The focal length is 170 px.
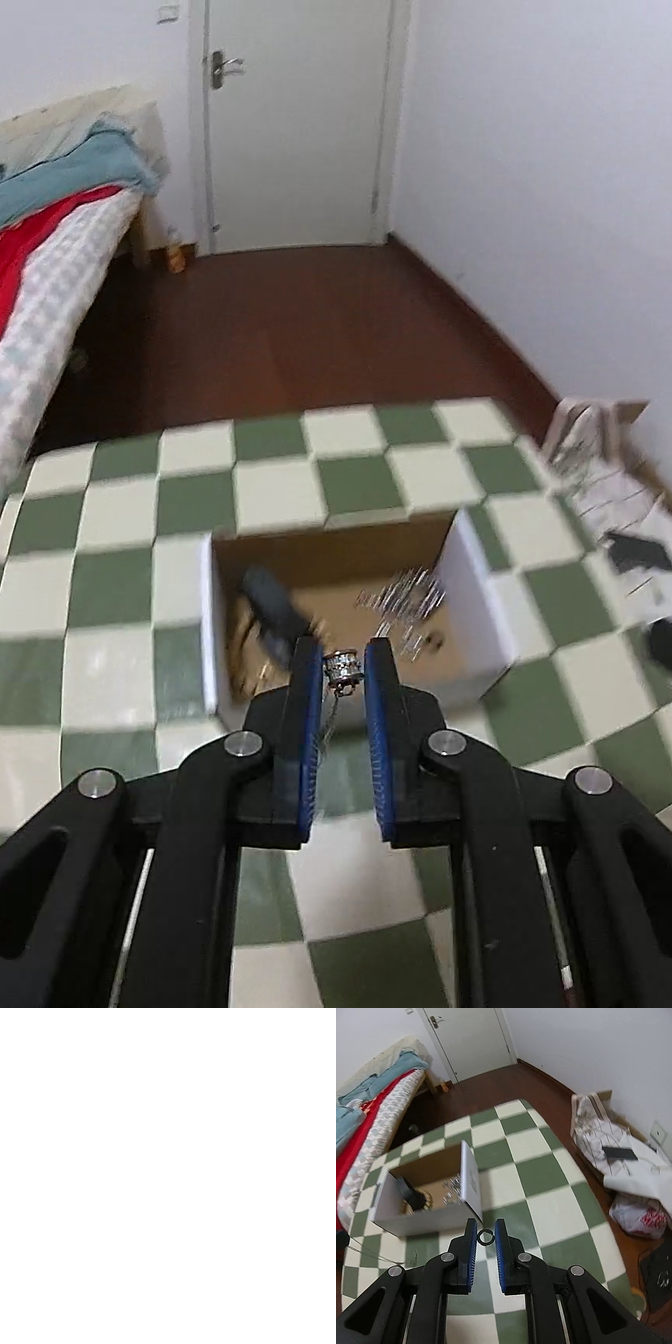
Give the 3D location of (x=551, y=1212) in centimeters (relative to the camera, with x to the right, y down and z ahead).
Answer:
(7.1, 5.3, 24.5)

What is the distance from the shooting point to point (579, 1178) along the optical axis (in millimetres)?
268

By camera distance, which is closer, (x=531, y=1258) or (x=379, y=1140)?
(x=531, y=1258)

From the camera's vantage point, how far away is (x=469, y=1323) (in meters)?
0.16

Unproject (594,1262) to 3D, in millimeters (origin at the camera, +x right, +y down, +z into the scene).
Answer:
(124, 112, 185)

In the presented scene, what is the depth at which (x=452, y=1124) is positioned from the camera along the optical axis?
464mm

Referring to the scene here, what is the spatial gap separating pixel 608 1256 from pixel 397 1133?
1.92m

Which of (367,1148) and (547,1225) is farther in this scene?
(367,1148)

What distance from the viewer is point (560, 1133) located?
99.5 centimetres

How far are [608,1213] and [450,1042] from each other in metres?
2.30

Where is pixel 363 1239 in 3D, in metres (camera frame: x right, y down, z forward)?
(-0.322, 0.148, 0.280)

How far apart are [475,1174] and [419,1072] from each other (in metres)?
1.69

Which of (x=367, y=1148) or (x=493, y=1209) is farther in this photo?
(x=367, y=1148)

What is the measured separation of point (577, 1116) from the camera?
25.52 inches

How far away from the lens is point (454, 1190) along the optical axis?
0.31 meters

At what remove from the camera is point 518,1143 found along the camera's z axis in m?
0.35

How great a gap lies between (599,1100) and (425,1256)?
2.755 ft

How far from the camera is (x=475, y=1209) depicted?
0.24 m

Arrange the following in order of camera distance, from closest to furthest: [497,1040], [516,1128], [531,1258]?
[531,1258], [516,1128], [497,1040]

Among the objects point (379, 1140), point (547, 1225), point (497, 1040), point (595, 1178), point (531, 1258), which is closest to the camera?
point (531, 1258)

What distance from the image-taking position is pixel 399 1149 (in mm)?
463

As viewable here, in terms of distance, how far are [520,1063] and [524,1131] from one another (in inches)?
84.79

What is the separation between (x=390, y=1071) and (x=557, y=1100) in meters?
1.82
